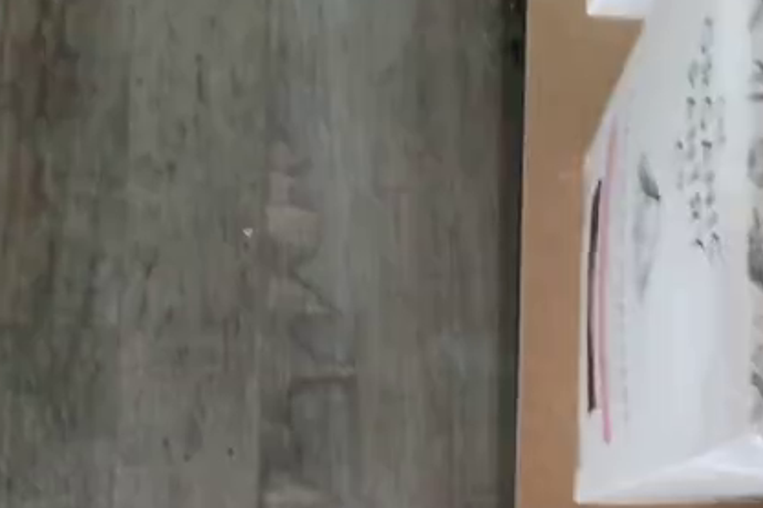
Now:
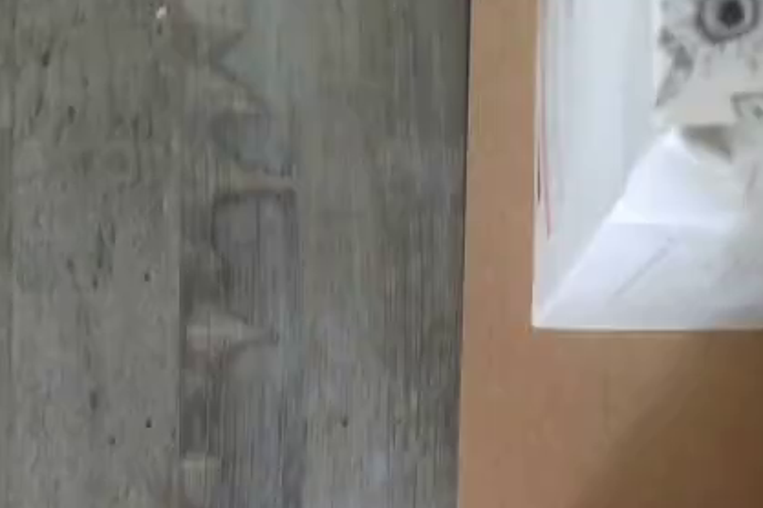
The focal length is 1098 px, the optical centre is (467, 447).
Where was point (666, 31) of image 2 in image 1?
[756, 376]
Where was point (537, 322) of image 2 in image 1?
[580, 498]
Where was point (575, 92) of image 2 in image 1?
[648, 358]
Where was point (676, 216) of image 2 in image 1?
[744, 469]
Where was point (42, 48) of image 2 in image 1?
[147, 259]
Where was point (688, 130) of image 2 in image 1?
out of view
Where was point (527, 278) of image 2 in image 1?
[570, 463]
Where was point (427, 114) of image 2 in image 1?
[468, 315]
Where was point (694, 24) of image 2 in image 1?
out of view
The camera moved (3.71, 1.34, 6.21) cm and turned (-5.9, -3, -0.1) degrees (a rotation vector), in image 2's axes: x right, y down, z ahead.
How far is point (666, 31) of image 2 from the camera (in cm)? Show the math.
Match in image 1: (756, 376)
Lens distortion: small
With the camera's turn undone = (756, 376) rotated by (5.9, 3, 0.1) degrees = (823, 260)
Shift in y = 260 - 31 = 229 px
Pixels from centre = 260 - 447 = -187 px
Depth = (focal length * move down - pixels from centre * move ahead) / shift = (1098 * 1.34 - (-187) * 6.21) / 229 = (1471.32 - (-1161.27)) / 229 = 2632.59 / 229 = 11.5 cm
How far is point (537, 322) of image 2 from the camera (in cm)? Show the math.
Match in image 1: (580, 498)
Lens distortion: small
With the camera's turn undone = (580, 498) rotated by (5.9, 3, 0.1) degrees = (639, 385)
Shift in x = 639 - 537 = 102 px
Pixels from centre = 639 - 467 = 172 px
Depth = (focal length * move right - pixels from centre * move ahead) / shift = (1098 * 3.71 - 172 * 6.21) / 102 = (4073.58 - 1068.12) / 102 = 3005.46 / 102 = 29.5 cm
